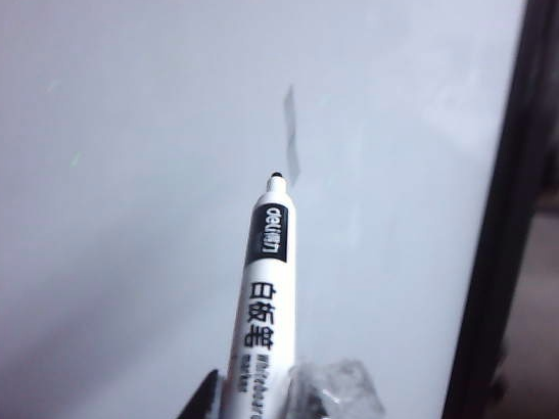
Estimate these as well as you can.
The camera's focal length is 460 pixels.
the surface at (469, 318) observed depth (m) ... 0.442
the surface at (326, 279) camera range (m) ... 0.455
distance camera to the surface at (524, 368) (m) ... 1.694
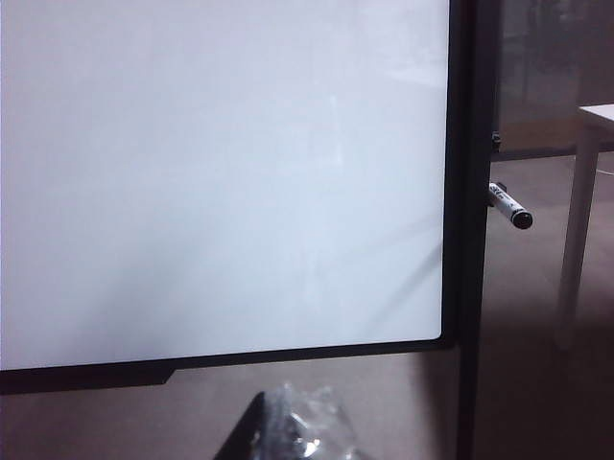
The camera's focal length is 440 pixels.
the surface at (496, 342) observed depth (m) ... 1.501
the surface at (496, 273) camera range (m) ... 1.855
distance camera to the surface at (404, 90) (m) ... 0.394
